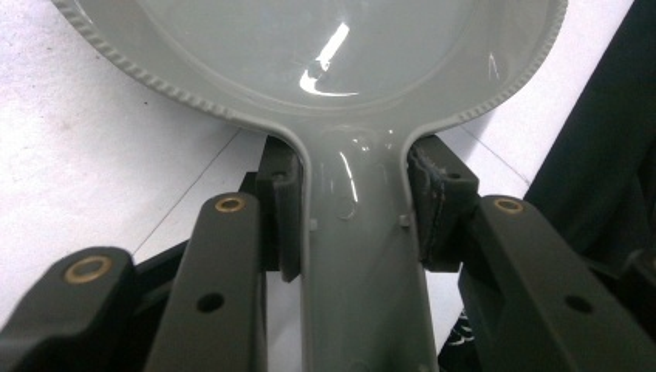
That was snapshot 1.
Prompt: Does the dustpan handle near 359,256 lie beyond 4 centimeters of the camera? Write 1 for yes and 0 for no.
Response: 1

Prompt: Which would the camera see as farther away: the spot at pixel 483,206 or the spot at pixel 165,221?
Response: The spot at pixel 165,221

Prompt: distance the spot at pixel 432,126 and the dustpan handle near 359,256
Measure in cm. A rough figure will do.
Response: 4 centimeters

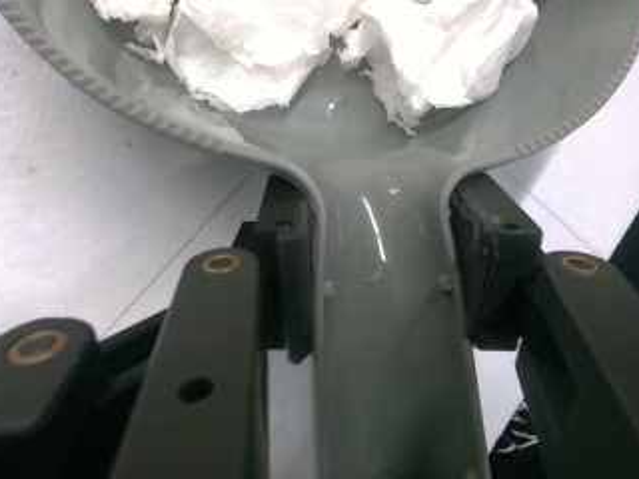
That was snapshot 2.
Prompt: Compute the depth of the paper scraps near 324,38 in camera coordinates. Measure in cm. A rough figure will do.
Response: 11 centimeters

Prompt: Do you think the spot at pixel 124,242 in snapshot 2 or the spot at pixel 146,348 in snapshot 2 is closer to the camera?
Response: The spot at pixel 146,348 in snapshot 2

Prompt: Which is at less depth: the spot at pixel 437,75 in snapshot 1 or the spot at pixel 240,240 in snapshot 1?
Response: The spot at pixel 240,240 in snapshot 1

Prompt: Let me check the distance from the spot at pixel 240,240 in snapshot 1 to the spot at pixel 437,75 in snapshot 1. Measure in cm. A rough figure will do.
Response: 9 centimeters

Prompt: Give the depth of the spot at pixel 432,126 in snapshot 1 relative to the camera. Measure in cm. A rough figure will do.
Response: 10 centimeters

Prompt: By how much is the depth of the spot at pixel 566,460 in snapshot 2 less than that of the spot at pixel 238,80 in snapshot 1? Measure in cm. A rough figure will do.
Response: 5 centimeters

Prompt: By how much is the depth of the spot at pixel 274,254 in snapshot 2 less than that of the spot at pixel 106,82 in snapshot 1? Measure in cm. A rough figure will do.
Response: 3 centimeters

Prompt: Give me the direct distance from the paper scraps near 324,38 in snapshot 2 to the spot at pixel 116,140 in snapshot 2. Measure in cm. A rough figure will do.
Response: 6 centimeters

